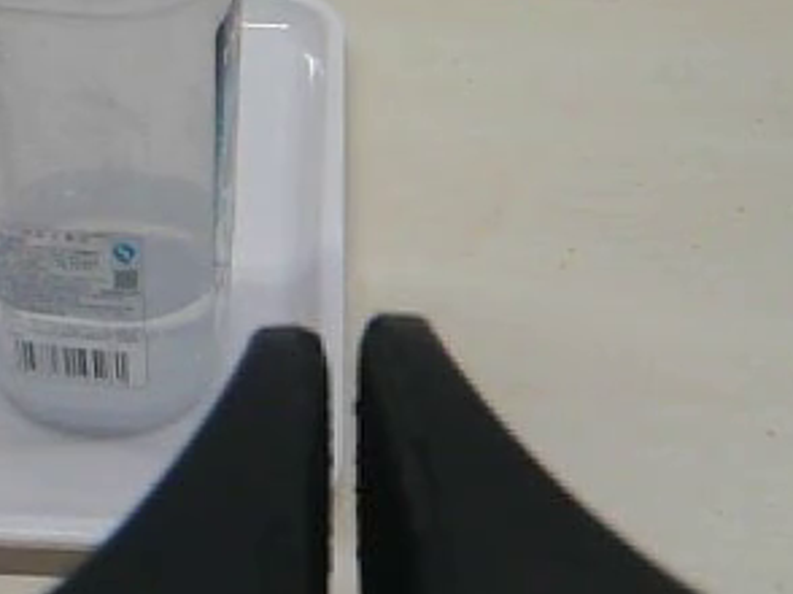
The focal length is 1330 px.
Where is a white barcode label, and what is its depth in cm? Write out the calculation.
Pixel: (41, 357)
Edges: (12, 354), (144, 368)
Size in pixels = sqrt((144 - 12)**2 + (368 - 354)**2) = 133 px
Real size ~ 3.4 cm
Depth = focal length * real size / size in pixels = 1330 * 3.4 / 133 = 34.0 cm
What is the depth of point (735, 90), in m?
0.50
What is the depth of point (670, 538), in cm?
33.5
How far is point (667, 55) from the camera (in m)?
0.52
